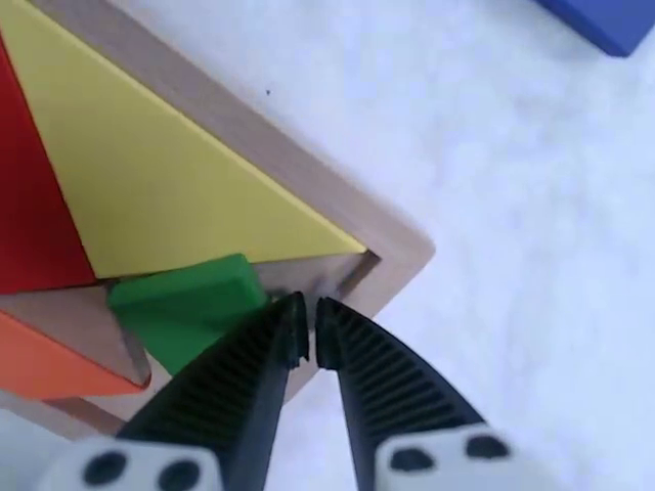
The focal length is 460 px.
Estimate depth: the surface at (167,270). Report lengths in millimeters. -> about 124 millimeters
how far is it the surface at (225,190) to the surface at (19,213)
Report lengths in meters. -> about 0.050 meters
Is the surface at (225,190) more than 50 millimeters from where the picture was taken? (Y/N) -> Y
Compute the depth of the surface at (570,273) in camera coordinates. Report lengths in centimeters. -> about 12.2 centimeters
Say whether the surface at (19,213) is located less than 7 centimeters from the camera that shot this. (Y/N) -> N
